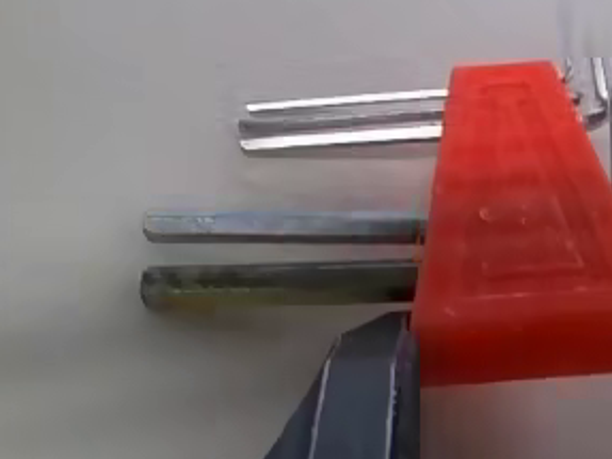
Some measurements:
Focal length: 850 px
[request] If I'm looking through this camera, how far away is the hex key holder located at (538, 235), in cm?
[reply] It's 9.9 centimeters away.
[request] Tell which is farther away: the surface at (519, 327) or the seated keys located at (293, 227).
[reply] The seated keys located at (293, 227).
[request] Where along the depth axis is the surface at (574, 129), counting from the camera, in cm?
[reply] Close to 11.9 centimeters.
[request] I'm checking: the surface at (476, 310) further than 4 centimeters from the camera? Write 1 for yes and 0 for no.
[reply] 1
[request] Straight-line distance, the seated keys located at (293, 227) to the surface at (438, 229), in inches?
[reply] 1.1 inches
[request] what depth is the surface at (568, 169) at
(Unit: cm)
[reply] I'd estimate 11.0 centimeters.
